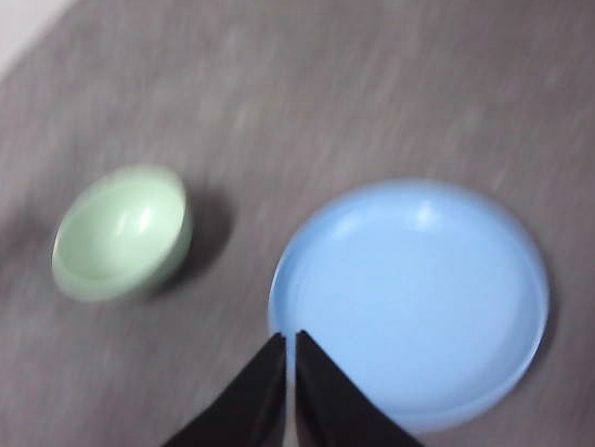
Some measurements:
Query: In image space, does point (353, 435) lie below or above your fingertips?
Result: below
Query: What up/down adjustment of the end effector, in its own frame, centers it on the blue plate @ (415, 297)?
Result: down 11.6 cm
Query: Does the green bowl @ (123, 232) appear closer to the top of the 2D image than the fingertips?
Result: yes
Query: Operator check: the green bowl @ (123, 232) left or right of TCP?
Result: left
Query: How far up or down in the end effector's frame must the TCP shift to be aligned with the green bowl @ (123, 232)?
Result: down 11.3 cm
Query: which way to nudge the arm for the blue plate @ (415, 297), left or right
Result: right
